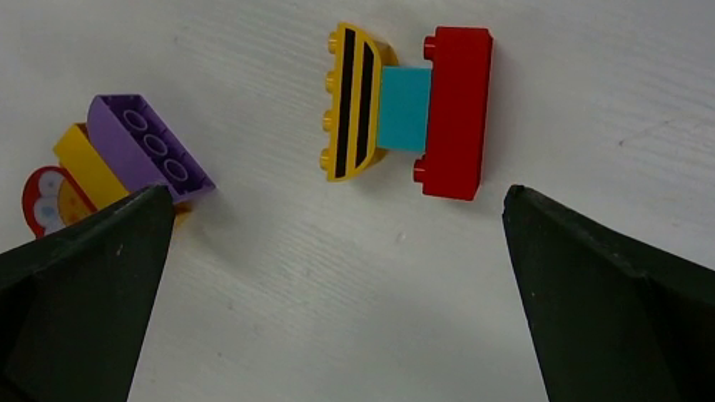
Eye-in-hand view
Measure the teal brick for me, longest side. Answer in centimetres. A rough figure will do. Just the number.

3

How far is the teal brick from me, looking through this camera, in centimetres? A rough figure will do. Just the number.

21

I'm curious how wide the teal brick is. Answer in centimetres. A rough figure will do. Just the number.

2

